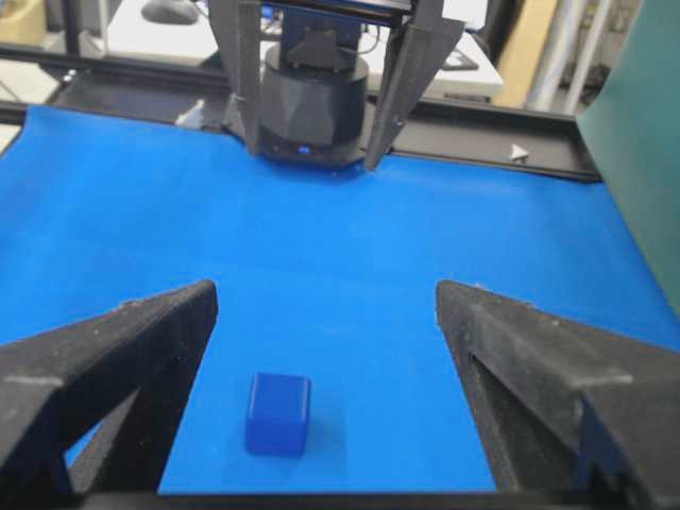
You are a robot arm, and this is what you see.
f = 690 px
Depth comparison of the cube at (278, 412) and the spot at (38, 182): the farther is the spot at (38, 182).
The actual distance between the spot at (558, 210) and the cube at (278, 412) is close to 46 cm.
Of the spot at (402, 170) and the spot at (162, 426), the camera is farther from the spot at (402, 170).
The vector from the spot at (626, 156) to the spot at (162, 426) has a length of 79 cm.
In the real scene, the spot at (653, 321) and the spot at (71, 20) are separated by 78 cm, point to point.
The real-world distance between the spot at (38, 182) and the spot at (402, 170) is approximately 38 cm.
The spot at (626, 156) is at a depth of 81 cm.
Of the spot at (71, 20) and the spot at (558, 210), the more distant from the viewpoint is the spot at (71, 20).
